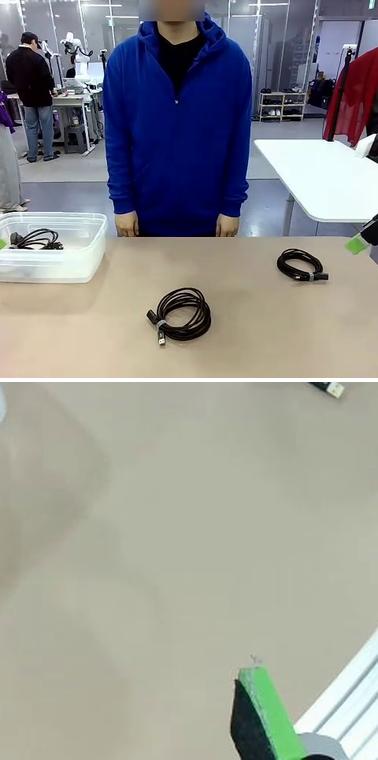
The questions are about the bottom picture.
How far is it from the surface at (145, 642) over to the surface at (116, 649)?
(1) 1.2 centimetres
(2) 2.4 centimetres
2
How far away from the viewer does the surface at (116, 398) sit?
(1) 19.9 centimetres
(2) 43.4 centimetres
2
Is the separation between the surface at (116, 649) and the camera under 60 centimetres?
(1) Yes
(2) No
1
